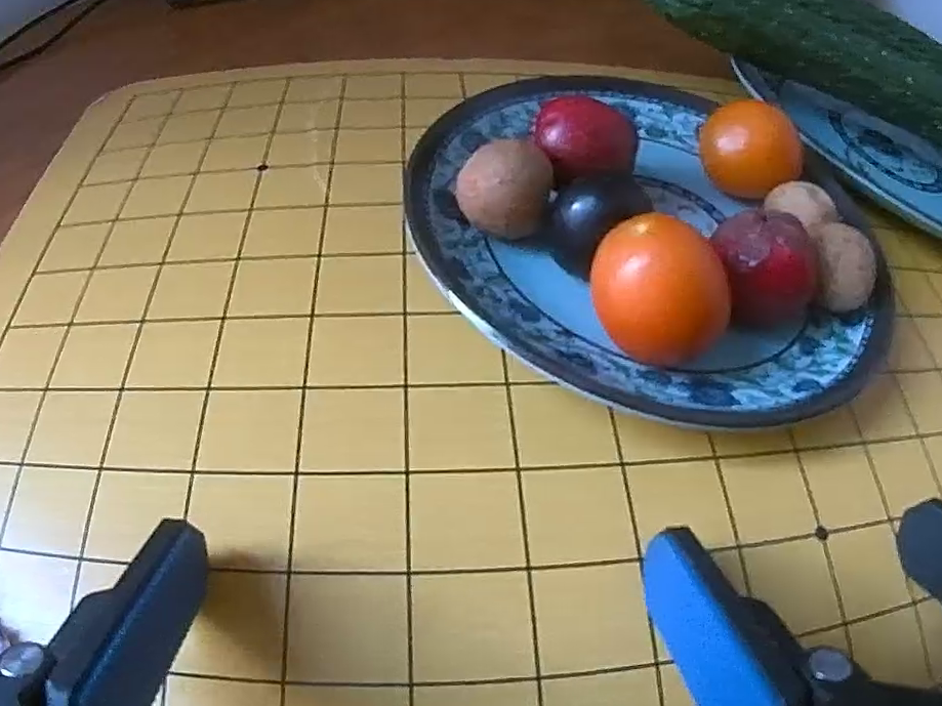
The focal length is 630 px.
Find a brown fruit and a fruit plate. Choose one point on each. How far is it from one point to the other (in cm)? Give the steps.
Brown fruit: pixel (502, 188), depth: about 15.3 cm
Fruit plate: pixel (759, 377), depth: about 14.1 cm
Gap across the image: about 8.0 cm
Depth gap = 15.3 - 14.1 = 1.2 cm
Total distance = sqrt(gap across the image^2 + depth gap^2) = sqrt(8.0^2 + 1.2^2) = 8.1 cm
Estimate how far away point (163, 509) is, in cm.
12.6
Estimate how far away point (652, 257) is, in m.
0.124
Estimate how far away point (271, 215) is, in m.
0.185
